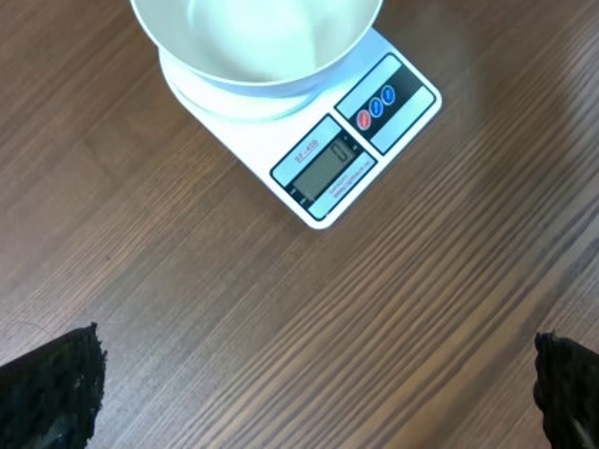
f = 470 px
Q1. Find: distance between gripper tips and the scale located at (319, 139). (Unit: centimetres)
A1. approximately 28 cm

